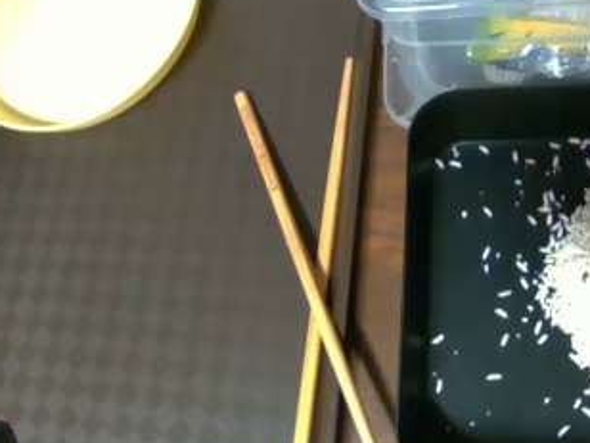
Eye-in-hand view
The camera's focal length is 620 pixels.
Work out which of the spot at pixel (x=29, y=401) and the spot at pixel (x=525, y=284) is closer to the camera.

the spot at pixel (x=525, y=284)

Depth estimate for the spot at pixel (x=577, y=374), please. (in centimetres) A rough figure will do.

28 centimeters

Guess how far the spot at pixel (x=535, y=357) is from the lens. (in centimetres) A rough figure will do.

29 centimeters

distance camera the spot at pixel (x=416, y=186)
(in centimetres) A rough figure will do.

32 centimeters

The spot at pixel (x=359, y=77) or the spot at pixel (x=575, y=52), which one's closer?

the spot at pixel (x=575, y=52)

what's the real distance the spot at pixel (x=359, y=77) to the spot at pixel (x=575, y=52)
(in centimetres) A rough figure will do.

12 centimeters

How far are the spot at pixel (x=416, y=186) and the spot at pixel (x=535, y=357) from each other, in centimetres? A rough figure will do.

10 centimeters

